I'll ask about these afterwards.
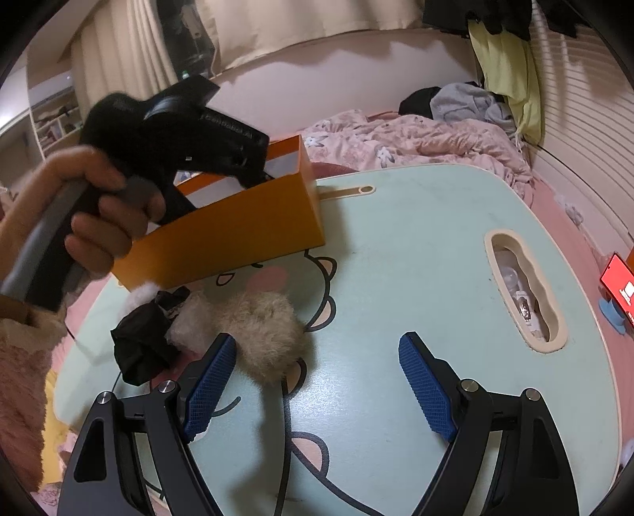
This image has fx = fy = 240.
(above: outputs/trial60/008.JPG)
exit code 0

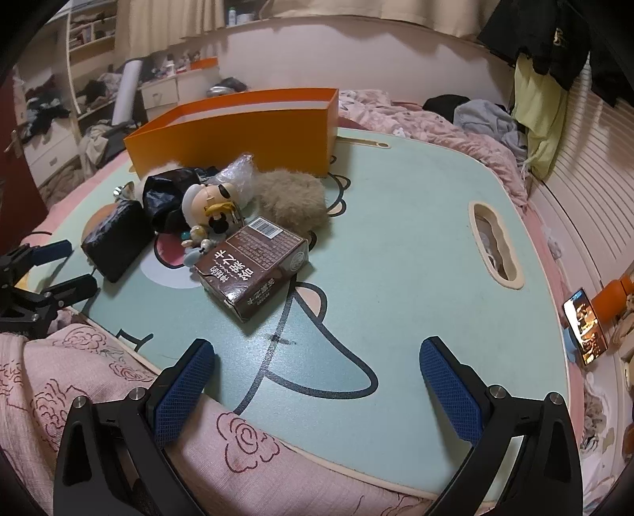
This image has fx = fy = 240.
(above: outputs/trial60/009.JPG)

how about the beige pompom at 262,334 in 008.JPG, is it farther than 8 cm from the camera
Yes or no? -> Yes
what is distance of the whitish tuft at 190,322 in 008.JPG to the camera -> Approximately 13.3 cm
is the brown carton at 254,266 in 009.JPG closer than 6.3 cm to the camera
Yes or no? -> No
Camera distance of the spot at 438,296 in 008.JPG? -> Approximately 13.6 cm
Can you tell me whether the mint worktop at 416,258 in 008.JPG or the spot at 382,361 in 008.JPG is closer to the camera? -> The spot at 382,361 in 008.JPG
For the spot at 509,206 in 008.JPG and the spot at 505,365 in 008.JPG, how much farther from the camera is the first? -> Approximately 7.7 cm
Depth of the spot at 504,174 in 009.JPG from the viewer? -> Approximately 61.9 cm
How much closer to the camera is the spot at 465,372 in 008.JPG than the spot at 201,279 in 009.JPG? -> 2.6 cm
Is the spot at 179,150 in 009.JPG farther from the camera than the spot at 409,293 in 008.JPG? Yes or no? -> Yes
